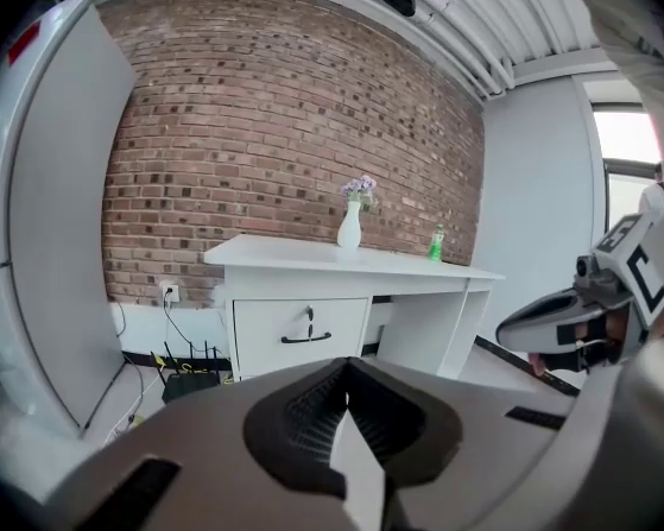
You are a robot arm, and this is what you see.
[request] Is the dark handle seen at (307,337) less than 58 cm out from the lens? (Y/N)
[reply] Y
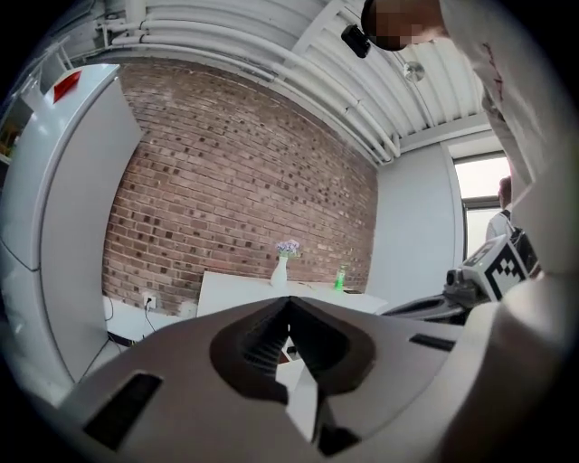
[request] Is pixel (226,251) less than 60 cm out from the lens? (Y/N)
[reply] N
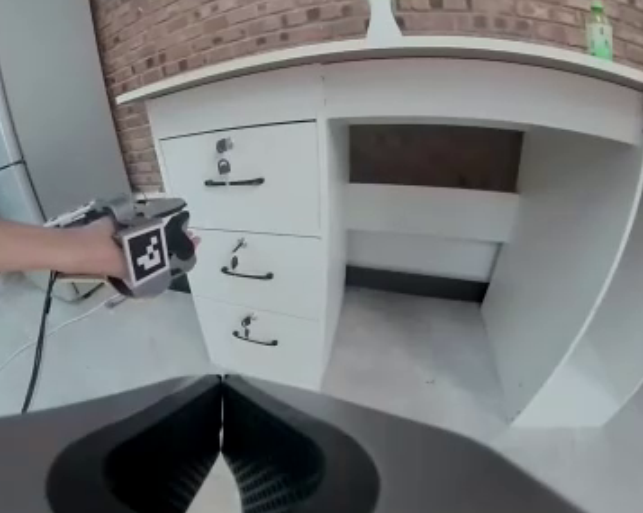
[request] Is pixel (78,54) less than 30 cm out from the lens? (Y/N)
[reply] N
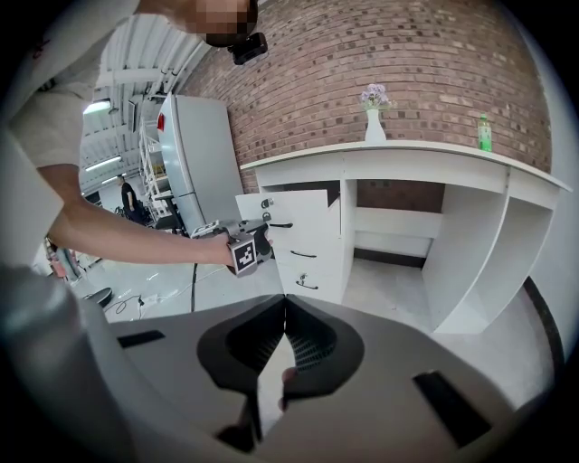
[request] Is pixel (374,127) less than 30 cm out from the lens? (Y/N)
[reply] N
